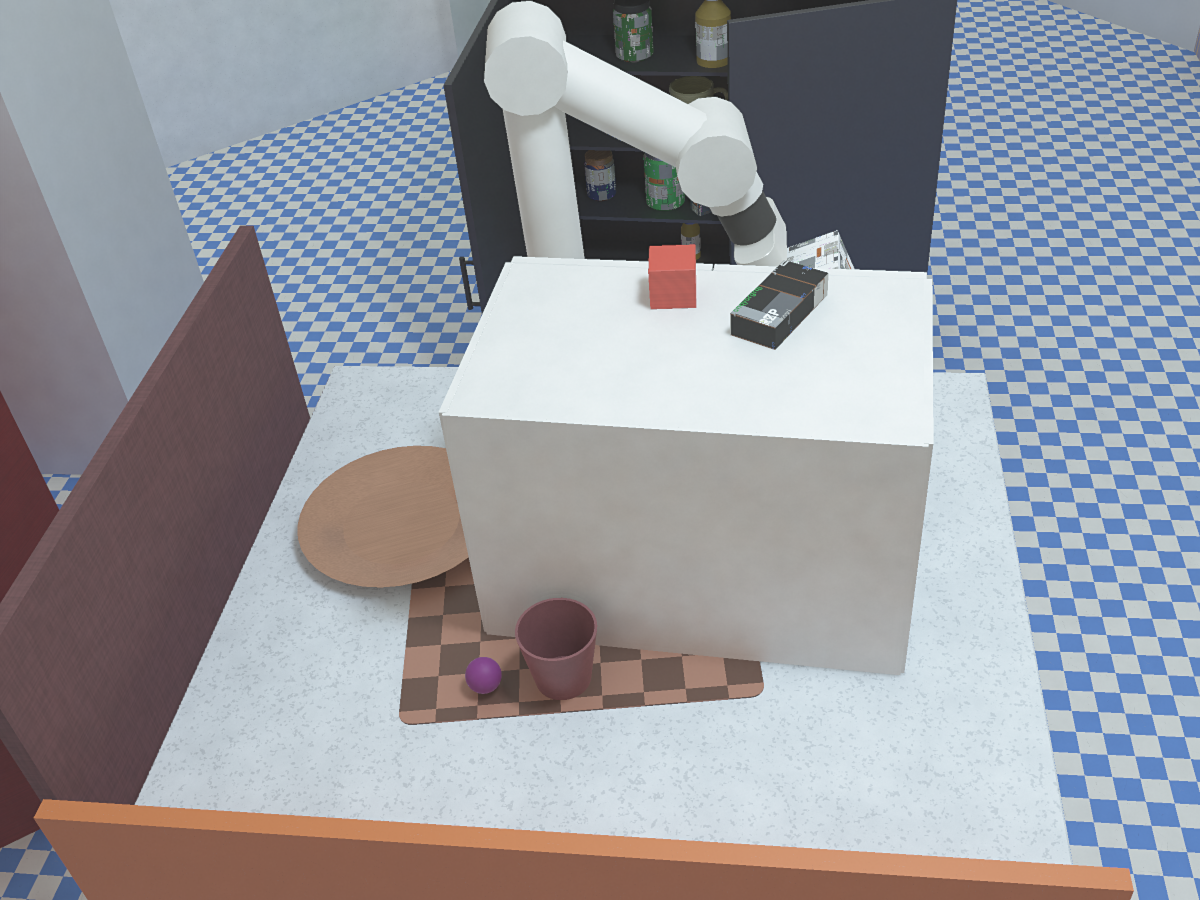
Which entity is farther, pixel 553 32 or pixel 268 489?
pixel 268 489

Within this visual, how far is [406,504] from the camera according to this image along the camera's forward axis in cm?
161.5

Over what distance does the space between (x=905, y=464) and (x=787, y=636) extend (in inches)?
10.89

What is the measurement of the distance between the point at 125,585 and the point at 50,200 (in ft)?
3.640

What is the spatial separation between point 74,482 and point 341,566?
1.391 metres

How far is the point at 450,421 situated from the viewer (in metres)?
1.234

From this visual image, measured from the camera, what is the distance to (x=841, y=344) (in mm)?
1267

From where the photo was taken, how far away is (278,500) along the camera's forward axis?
64.94 inches

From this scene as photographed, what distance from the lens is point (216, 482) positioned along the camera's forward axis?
1.635 m

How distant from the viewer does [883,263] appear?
8.380ft

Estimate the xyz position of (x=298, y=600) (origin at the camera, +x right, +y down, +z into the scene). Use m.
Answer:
(-0.362, 0.181, 1.510)

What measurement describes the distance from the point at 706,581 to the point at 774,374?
233mm

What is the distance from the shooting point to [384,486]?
5.393 ft

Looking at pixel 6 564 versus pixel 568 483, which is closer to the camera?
pixel 568 483

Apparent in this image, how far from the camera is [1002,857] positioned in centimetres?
118.7

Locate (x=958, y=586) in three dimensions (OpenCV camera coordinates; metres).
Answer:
(0.412, 0.157, 1.446)

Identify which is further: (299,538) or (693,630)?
(299,538)

